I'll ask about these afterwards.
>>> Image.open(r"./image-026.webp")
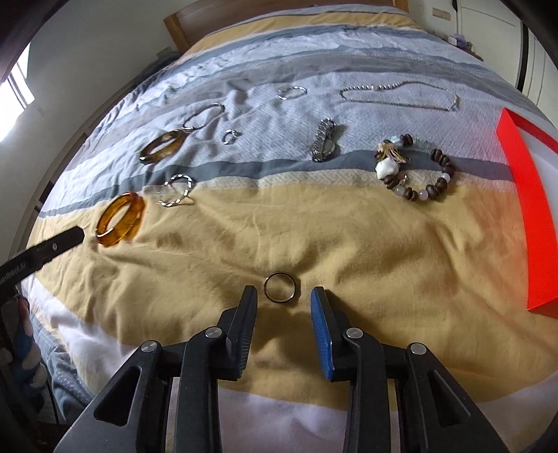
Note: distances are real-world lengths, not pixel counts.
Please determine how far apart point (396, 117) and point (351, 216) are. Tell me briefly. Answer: About 5.3 inches apart.
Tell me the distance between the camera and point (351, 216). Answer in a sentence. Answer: It's roughly 5.0 inches from the lens.
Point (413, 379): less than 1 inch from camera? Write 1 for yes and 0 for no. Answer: 0
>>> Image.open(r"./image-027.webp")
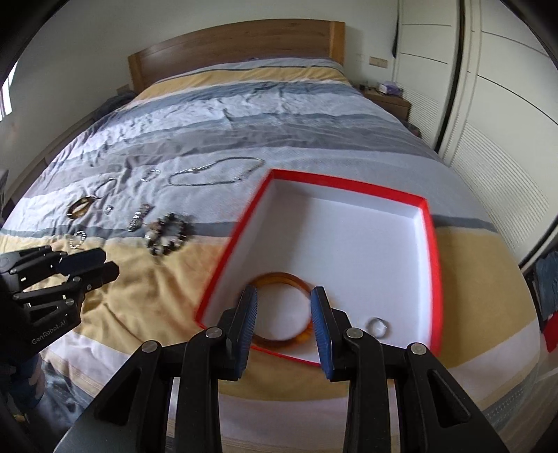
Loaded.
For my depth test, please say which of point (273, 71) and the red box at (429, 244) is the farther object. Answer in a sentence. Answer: Point (273, 71) is deeper.
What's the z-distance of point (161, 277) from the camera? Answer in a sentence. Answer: It's 8.4 inches away.
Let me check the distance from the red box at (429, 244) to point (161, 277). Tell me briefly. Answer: approx 11.8 inches
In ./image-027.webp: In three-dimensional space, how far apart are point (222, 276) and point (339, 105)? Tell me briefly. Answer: Best guess: 27.2 inches.
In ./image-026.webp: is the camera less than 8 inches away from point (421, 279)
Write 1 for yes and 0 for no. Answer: 1
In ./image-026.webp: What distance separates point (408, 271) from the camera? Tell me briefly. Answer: 4.1 inches.
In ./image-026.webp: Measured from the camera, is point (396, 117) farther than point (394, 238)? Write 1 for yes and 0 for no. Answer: 1
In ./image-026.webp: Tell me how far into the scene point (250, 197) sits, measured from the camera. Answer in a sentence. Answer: It's about 6.4 inches away.
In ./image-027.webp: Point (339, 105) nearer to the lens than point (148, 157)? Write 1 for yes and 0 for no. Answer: 0
